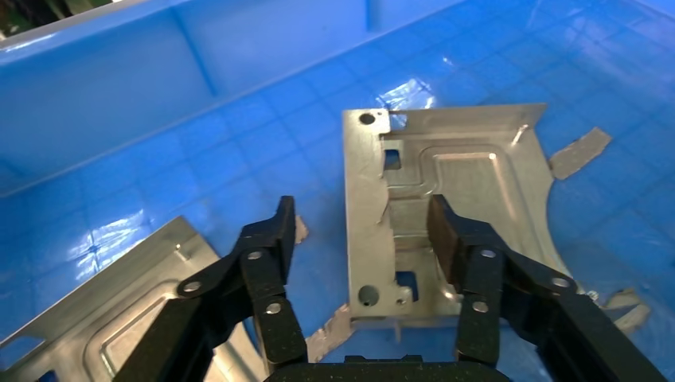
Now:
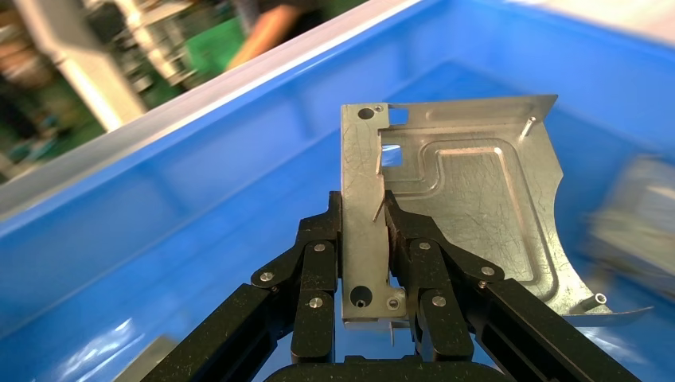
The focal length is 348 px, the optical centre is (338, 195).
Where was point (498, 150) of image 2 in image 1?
moved
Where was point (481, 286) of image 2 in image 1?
on the gripper
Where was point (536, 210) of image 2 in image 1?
moved
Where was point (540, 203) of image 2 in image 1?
moved
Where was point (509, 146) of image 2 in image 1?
moved
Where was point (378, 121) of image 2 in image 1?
moved
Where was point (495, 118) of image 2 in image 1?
moved
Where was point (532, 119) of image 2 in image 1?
moved
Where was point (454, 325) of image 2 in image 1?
on the gripper
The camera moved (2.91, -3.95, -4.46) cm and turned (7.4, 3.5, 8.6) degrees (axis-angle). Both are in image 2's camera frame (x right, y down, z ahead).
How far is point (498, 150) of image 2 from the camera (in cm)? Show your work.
Same point in image 1: it moved, so can't triangulate
Depth by eye: about 19.1 cm
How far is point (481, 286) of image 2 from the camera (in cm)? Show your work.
Same point in image 1: it moves with the camera, so can't triangulate
Depth by eye: about 10.6 cm
